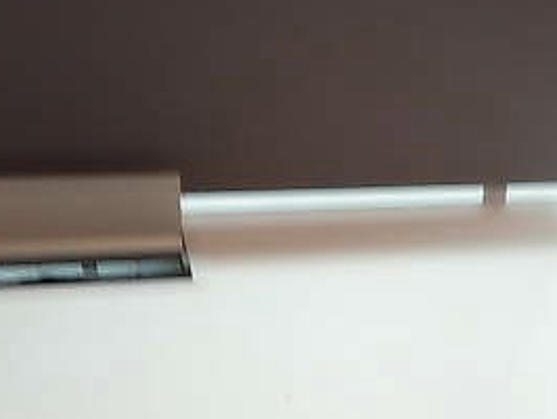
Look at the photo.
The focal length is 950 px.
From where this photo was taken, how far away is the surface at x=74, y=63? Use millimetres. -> Approx. 816 millimetres.
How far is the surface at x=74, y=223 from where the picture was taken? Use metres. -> Approx. 0.836 metres.
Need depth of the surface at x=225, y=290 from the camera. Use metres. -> Approx. 0.760 metres.
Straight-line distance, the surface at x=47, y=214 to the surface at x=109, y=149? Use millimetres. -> Approx. 78 millimetres.
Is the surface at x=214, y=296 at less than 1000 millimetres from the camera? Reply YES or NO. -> YES.
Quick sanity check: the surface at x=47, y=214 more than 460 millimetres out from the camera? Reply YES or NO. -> YES.
